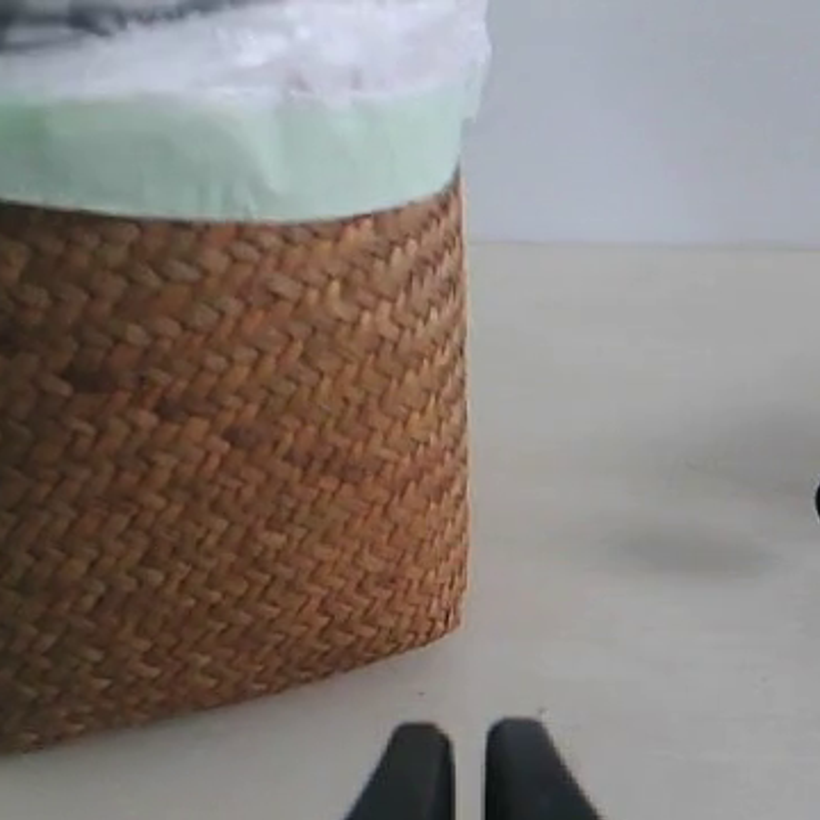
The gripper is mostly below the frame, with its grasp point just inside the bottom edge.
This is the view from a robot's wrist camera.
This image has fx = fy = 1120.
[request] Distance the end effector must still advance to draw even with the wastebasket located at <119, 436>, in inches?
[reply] Roughly 6.1 in.
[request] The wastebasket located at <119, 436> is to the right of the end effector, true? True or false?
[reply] False
